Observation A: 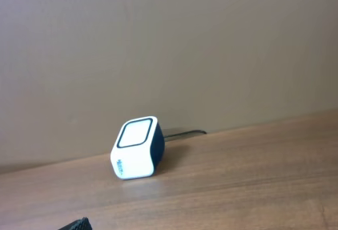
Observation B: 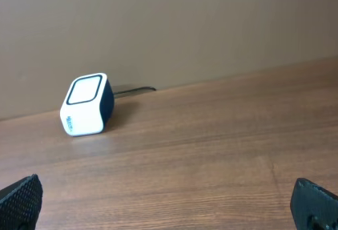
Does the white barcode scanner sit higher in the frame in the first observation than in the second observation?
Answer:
no
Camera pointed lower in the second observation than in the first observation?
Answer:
yes
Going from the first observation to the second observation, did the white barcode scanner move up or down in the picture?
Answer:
up
